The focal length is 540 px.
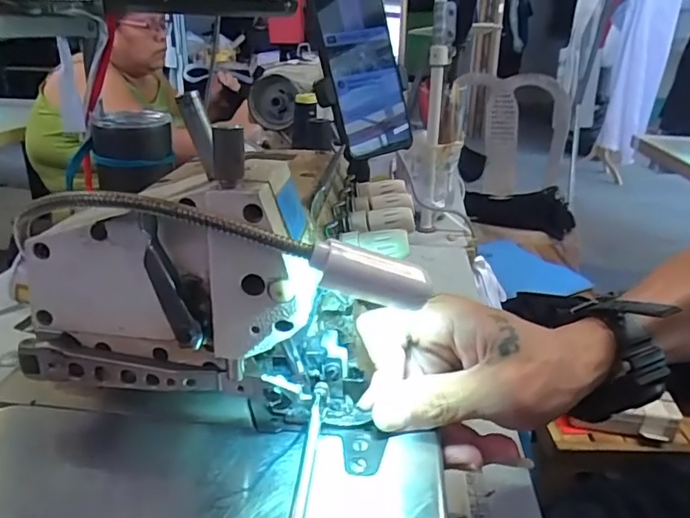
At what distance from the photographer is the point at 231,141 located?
0.653ft

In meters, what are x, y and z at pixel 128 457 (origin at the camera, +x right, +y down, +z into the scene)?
(-0.095, 0.087, 0.243)

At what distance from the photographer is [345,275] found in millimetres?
201

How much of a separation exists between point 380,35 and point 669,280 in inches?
12.79

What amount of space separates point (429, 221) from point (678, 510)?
19.30 inches

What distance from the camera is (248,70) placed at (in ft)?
7.112

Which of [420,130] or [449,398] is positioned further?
[420,130]

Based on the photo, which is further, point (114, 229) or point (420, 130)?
point (420, 130)

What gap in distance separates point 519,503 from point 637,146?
62.51 inches

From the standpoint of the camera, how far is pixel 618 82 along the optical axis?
2332 millimetres

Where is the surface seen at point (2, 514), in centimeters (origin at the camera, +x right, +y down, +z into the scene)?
(-13.1, 9.8, 21.3)

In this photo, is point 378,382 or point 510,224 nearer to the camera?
point 378,382

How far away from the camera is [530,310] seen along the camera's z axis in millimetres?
1032

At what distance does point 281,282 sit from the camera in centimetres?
21.5

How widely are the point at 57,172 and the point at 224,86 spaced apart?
0.494 m

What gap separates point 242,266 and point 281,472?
90 millimetres

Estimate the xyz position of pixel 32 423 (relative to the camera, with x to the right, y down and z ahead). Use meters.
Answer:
(-0.145, 0.076, 0.256)

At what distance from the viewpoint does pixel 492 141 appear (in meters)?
2.033

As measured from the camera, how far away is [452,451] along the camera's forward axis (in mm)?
264

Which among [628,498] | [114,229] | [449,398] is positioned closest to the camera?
[114,229]

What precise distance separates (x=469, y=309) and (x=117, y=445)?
0.176m

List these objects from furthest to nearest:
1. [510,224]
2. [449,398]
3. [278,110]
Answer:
[510,224] > [278,110] > [449,398]

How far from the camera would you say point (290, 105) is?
908 mm
